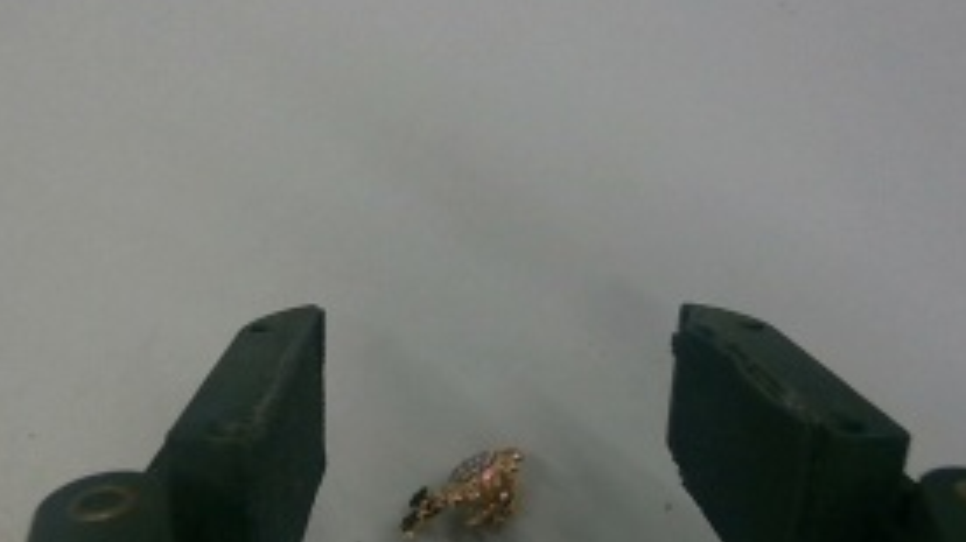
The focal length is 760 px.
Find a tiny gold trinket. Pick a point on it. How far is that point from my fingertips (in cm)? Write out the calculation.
Where the fingertips would meet: at (492, 361), depth ≈ 11.2 cm
Tiny gold trinket: at (474, 494), depth ≈ 11.5 cm
Forward = object depth - fingertip depth = 11.5 - 11.2 = 0.3 cm
Right of the fingertips ≈ -0.3 cm
Down from the fingertips ≈ 2.0 cm
Straight-line distance = √(forward² + right² + down²) = √(0.3² + (-0.3)² + 2.0²) = 2.0 cm
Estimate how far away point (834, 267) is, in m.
0.14
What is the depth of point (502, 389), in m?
0.13
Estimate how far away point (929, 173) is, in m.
0.14
